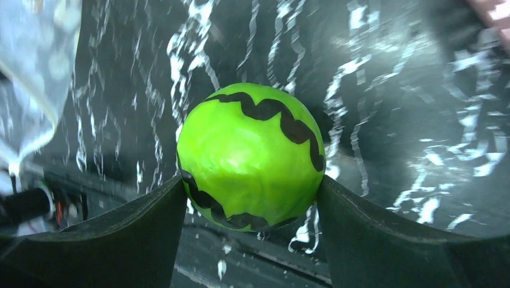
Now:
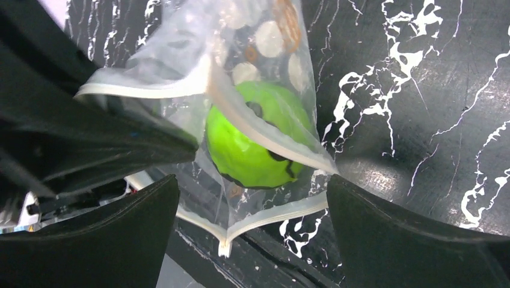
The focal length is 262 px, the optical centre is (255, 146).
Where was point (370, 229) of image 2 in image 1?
on the gripper
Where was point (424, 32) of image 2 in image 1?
out of view
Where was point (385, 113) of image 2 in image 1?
[203, 62]
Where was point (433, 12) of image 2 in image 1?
out of view
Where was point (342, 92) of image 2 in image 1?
[171, 57]
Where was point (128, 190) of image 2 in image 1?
[54, 208]
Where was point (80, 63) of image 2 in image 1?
moved
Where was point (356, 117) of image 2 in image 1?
[187, 73]
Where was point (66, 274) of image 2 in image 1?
on the gripper
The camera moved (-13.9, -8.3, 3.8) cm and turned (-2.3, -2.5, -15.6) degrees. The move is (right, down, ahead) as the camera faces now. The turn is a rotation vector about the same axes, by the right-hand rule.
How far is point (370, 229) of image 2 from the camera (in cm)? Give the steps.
Match in image 1: it moves with the camera, so can't triangulate
Depth ≈ 9.3 cm
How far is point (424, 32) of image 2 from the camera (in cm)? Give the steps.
Match in image 1: out of view, so can't triangulate
Depth ≈ 22.2 cm
